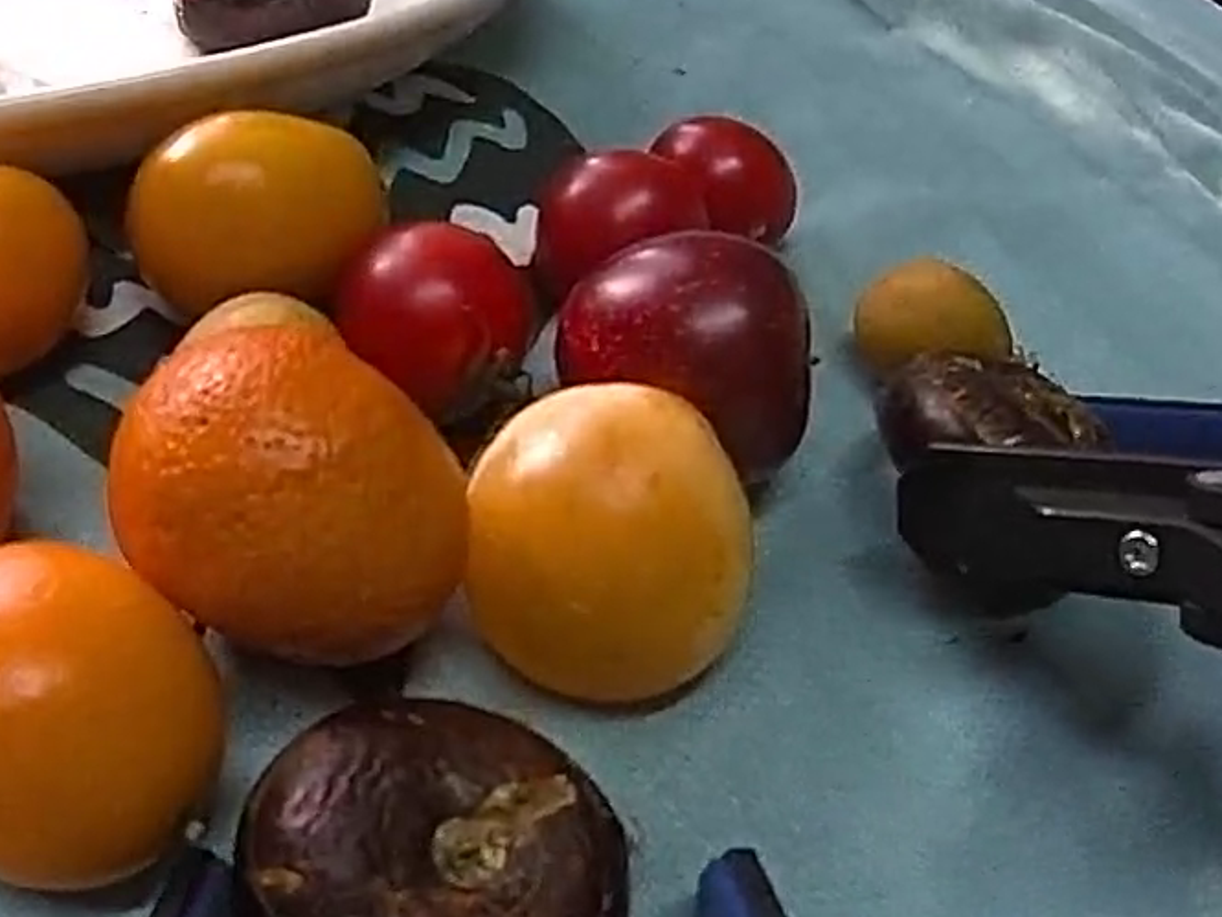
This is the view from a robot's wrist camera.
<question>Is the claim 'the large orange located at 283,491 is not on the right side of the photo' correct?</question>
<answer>yes</answer>
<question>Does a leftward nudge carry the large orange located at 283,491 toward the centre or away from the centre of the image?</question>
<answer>away from the centre</answer>
